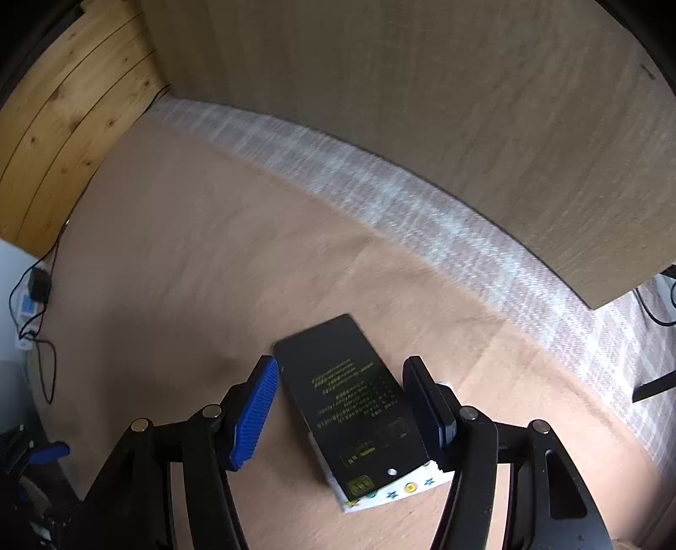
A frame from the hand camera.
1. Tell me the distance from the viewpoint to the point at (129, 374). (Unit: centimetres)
17.3 centimetres
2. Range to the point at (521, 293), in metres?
0.144 metres
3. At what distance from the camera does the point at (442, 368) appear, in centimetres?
14.1 centimetres
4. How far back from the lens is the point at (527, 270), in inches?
5.8 inches
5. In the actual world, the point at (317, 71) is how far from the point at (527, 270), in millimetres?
198 millimetres
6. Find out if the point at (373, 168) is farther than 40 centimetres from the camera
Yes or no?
no
